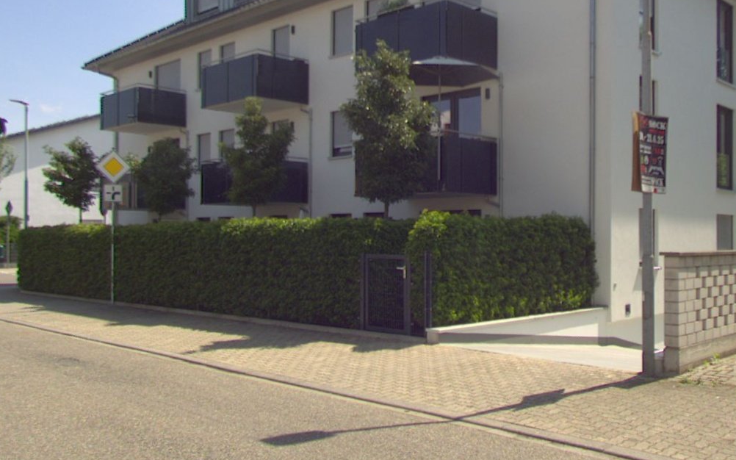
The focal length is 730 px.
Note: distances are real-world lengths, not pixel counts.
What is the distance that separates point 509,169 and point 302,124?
744 cm

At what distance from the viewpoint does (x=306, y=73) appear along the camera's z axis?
21001mm

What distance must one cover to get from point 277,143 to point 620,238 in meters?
7.47

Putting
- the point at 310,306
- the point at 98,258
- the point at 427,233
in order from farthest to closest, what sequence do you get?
1. the point at 98,258
2. the point at 310,306
3. the point at 427,233

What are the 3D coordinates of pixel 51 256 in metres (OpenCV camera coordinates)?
(-8.78, 0.70, 21.28)

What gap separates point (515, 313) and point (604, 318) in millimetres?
2988

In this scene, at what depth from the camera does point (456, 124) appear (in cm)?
1731

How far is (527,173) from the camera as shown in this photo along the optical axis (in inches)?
615

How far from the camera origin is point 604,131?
14.3m

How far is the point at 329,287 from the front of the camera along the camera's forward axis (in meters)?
12.6

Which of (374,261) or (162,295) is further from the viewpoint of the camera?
(162,295)

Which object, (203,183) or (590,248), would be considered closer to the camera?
(590,248)

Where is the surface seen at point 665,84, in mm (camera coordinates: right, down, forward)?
(6684, -3179, 15895)

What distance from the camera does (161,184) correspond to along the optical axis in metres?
18.8

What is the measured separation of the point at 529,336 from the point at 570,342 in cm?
69

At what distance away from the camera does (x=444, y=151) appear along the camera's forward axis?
49.7ft

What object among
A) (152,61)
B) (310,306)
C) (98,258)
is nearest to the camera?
(310,306)

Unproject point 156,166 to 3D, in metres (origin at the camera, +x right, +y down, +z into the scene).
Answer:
(-5.24, -1.55, 18.84)

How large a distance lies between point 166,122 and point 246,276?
13.0 meters

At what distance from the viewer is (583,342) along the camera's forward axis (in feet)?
41.9

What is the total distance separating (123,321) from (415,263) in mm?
6338

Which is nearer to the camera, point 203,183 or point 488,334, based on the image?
point 488,334

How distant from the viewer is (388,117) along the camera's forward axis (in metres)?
12.4
